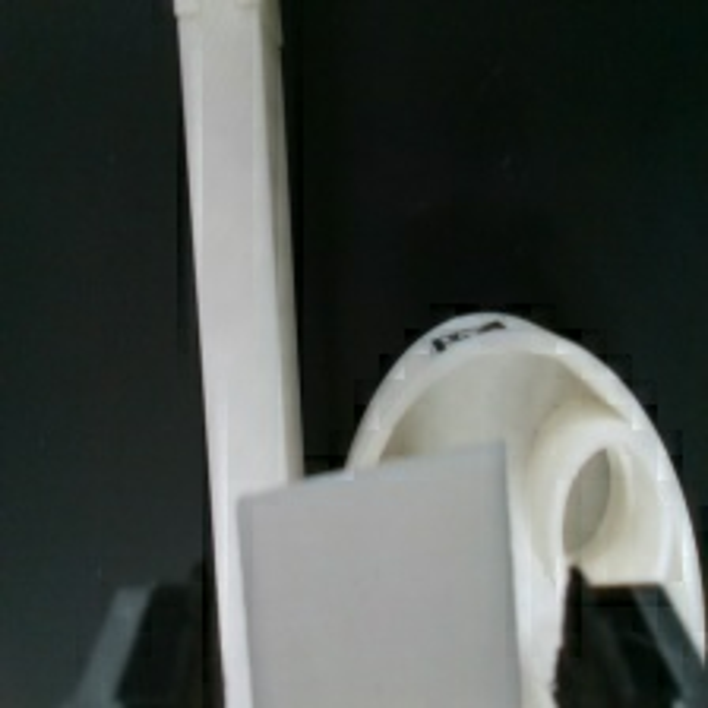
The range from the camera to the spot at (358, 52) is 14.7 cm.
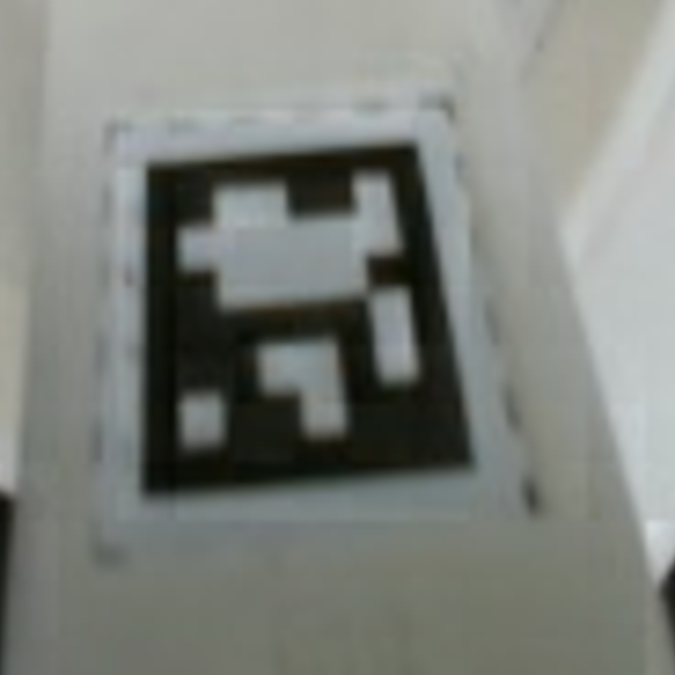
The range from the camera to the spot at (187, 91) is 8.8 cm.
